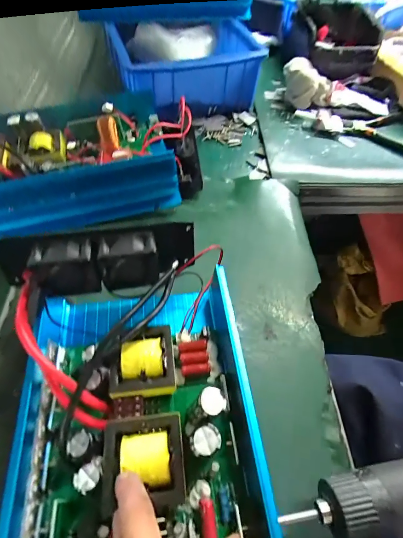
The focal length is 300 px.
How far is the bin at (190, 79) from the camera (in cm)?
45.0
